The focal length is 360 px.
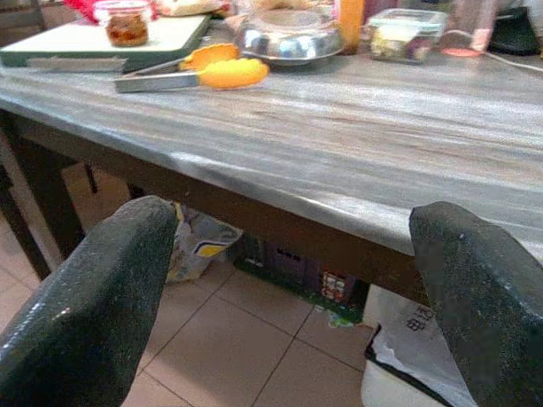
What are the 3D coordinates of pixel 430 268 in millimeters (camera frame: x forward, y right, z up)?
(93, 41, -17)

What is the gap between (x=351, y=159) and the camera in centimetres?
29.8

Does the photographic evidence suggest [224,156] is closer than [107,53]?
Yes

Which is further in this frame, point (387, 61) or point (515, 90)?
point (387, 61)

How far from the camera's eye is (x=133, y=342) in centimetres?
7.5

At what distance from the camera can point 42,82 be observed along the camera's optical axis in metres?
0.474

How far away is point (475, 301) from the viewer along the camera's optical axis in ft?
0.236

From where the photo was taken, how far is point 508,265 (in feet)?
0.218

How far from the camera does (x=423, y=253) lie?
3.83 inches

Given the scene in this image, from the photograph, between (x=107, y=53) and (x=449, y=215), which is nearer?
(x=449, y=215)

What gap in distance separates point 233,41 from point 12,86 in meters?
0.374

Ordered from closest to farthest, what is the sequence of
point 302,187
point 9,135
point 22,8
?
point 302,187 → point 9,135 → point 22,8

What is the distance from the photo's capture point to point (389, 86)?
454mm

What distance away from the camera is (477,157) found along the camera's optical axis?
302 millimetres

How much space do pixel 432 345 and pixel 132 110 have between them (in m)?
0.628

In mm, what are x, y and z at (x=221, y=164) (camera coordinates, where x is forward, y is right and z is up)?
(292, -40, 32)

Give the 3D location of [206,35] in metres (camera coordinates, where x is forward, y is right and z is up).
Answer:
(0.711, -0.129, 0.335)

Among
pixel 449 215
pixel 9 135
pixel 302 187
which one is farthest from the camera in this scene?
pixel 9 135

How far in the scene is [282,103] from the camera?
1.322 ft

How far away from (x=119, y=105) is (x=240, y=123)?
0.149 m

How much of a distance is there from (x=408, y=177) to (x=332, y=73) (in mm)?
278

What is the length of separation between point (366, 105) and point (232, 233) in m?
0.659

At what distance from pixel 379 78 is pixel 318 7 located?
0.249 meters
